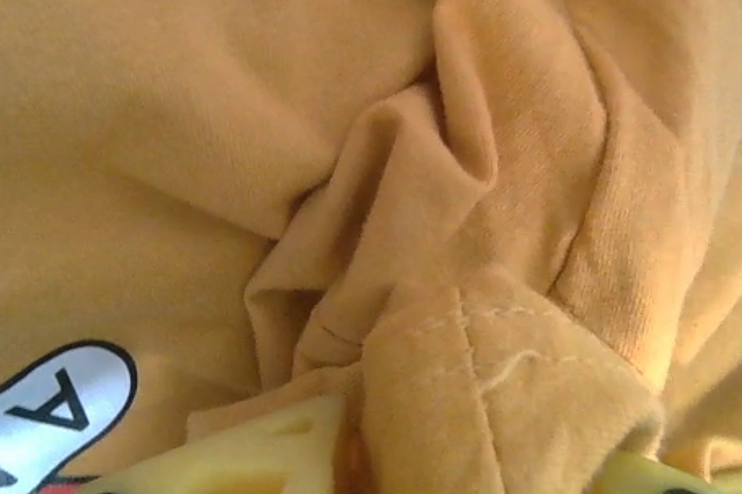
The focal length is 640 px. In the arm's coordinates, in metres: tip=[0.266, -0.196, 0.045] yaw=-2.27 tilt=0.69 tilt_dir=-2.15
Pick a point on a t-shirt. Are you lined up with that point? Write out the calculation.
T-shirt: at (503, 385)
Going straight down, the gripper lands at: (298, 350)
Error right in the picture ≈ -0.002 m
Error up in the picture ≈ 0.022 m (measured parallel to the ground, though from here the point appears below the landing spot)
Picture right, in the arm's axes = (cos(yaw), sin(yaw)) = (cos(-2.27), sin(-2.27)) = (-0.644, -0.765)
Picture up, in the arm's axes = (-sin(yaw), cos(yaw)) = (0.765, -0.644)
Move = error right · picture right + error up · picture up = -0.002 · (-0.644, -0.765) + 0.022 · (0.765, -0.644) = (0.018, -0.013) m
New position = tip + move = (0.266, -0.196) + (0.018, -0.013) = (0.284, -0.209) m
Distance to move = √(0.018² + (-0.013)²) = 0.022 m
Lined up (within 0.02 m)? 0.022 ≥ 0.02, so no
